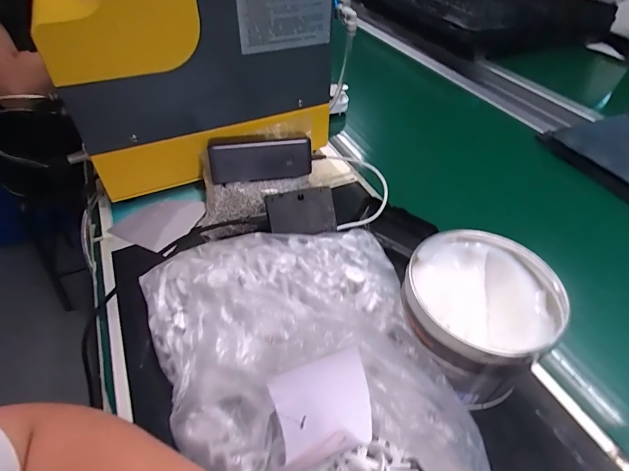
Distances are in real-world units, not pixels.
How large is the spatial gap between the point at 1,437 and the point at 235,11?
1.372ft

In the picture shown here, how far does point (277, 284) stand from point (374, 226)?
0.578 feet

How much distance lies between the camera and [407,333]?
317 millimetres

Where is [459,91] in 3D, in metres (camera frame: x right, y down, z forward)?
(0.370, -0.367, 0.937)

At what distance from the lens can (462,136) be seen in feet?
2.995

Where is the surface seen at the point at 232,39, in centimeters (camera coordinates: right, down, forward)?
(-9.3, -22.2, 41.6)

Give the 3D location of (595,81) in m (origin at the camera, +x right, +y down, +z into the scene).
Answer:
(1.038, -0.569, 1.357)

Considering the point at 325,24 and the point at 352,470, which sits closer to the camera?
the point at 352,470

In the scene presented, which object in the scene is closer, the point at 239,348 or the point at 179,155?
the point at 239,348

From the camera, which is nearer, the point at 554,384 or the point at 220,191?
the point at 554,384

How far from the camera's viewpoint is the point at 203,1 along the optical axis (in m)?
0.370

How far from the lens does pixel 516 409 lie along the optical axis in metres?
0.332

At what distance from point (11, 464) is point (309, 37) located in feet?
1.619

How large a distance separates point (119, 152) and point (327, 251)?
29.1cm

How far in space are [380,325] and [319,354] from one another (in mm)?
80

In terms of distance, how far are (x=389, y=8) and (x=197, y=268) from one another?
1.158m

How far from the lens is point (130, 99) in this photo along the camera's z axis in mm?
435

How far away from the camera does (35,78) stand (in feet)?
2.279

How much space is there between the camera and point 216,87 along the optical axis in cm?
46.2

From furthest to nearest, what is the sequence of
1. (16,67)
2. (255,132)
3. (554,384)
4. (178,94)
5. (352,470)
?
(16,67) → (255,132) → (178,94) → (554,384) → (352,470)

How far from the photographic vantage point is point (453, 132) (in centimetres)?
92.0

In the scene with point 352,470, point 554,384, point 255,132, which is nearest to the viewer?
point 352,470

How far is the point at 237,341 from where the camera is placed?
11.36 inches
